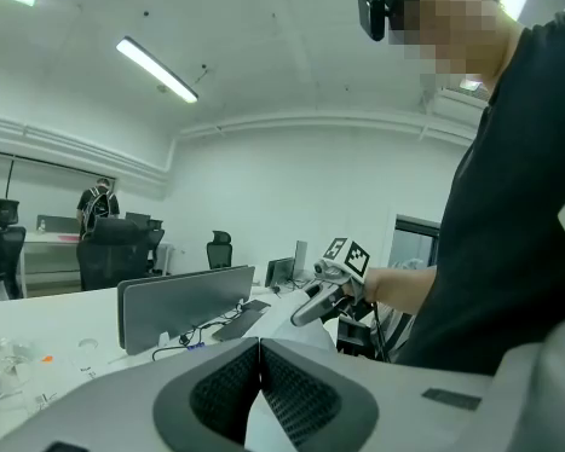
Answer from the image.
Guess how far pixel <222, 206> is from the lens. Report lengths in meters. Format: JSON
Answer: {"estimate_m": 2.93}
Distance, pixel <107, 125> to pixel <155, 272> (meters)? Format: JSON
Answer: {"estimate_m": 2.72}
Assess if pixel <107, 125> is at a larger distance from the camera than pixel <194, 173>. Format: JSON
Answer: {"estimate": false}
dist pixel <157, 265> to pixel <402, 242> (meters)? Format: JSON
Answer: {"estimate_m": 4.20}
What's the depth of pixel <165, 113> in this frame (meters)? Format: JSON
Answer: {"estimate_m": 2.90}
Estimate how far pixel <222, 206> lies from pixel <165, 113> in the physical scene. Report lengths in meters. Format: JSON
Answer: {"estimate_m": 2.28}
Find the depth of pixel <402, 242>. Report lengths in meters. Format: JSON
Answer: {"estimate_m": 2.39}
